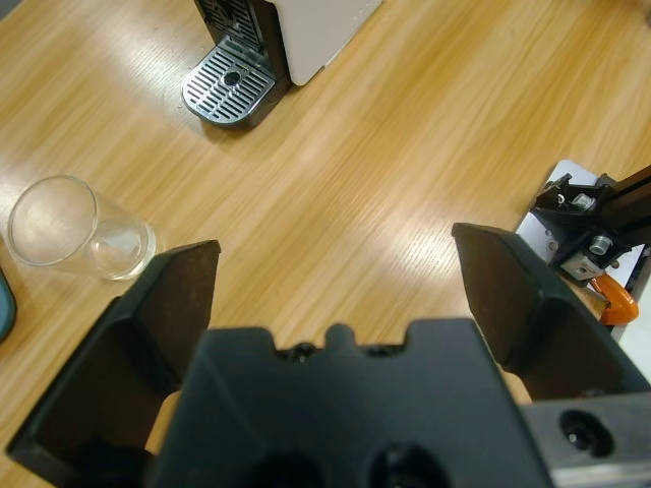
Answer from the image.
> Out of the surface at (387, 296) and the surface at (619, 82), which is closer in?
surface at (387, 296)
> Estimate how far from the lens the surface at (246, 198) is. Give it in m. Just the number.
0.313
> Determine the distance from the surface at (358, 302) to the surface at (619, 82). Give it in m. Just the number.
0.397
> Work out how far the surface at (374, 262) is from the surface at (246, 198). Give it in m. Just the number.
0.147
> Can you tell how far the surface at (358, 302) is from the camera, in m? Just the number.
0.288
> Estimate the distance that separates the surface at (609, 61) and the surface at (526, 178). Give it in m. Just the number.
0.199
> Quick one: depth of the surface at (609, 61), in m? Just the number.
0.341
